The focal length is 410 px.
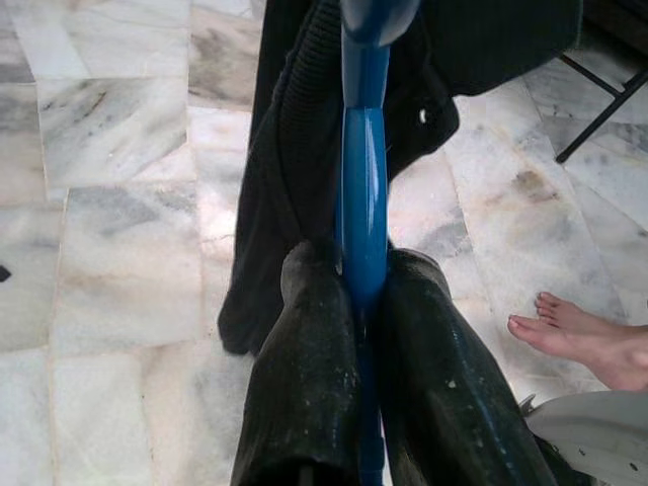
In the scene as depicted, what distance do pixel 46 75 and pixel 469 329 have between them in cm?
122.8

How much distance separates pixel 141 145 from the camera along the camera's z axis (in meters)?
0.93

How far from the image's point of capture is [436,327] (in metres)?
0.06

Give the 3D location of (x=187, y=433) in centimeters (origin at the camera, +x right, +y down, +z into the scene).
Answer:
(-24.7, 33.4, 71.3)

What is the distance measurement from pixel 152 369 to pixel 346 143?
775 millimetres

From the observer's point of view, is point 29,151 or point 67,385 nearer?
point 67,385

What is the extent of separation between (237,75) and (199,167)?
0.30 m

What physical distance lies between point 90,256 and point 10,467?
0.37 metres

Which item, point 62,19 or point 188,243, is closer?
point 188,243

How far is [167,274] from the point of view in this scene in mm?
816

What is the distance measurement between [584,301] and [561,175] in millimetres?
341

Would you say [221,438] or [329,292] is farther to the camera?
[221,438]

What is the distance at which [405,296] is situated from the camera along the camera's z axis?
0.238 feet

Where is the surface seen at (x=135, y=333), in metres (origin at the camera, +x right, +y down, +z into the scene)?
(-0.363, 0.170, 0.763)

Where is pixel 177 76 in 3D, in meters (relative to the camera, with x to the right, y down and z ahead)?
(-0.382, -0.418, 1.028)

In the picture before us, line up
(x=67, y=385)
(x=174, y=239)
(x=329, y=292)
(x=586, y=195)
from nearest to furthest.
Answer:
1. (x=329, y=292)
2. (x=67, y=385)
3. (x=174, y=239)
4. (x=586, y=195)

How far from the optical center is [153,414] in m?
0.71

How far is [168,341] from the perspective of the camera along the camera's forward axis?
76.6 cm

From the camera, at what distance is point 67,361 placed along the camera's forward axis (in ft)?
2.39

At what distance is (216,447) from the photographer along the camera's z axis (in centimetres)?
71.2

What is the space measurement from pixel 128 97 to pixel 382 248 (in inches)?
42.73

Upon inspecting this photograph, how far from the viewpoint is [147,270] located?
813 millimetres

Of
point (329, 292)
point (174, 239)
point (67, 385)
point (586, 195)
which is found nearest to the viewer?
point (329, 292)
